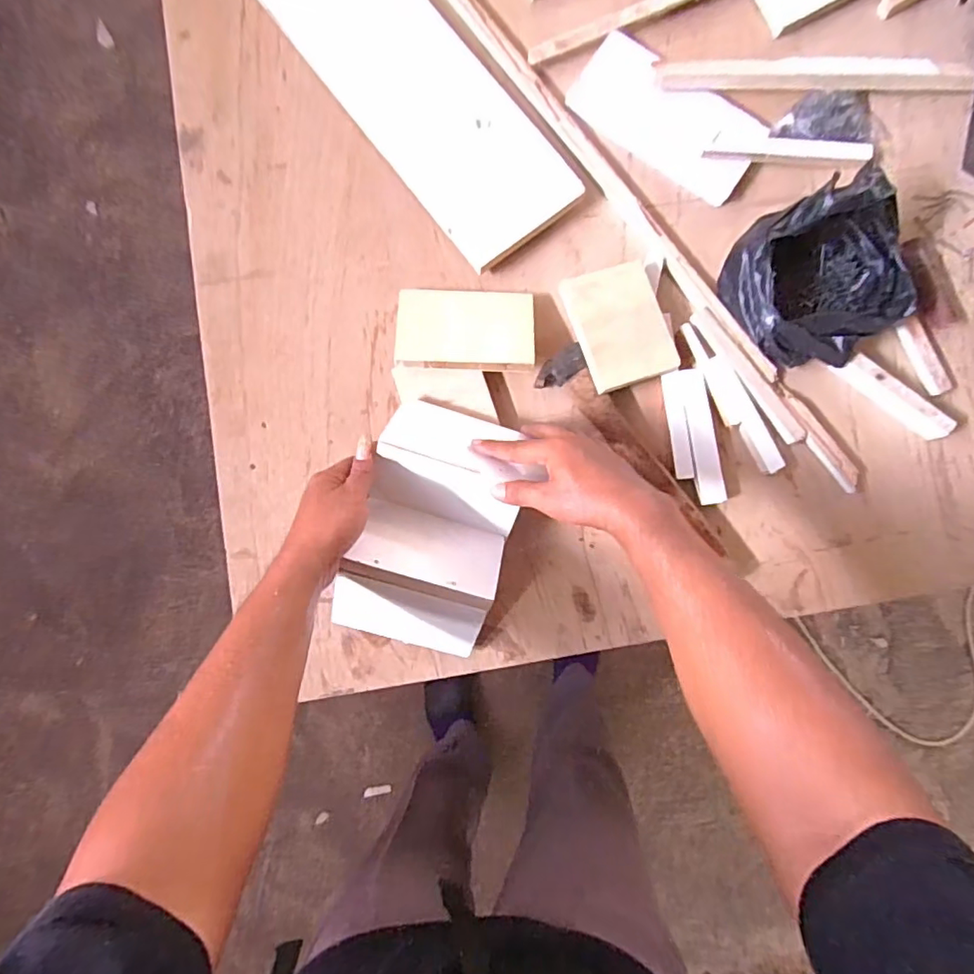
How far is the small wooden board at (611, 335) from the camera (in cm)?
59.9
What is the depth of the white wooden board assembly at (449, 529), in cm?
55.1
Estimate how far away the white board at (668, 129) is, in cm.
64.2
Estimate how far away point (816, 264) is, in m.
0.55
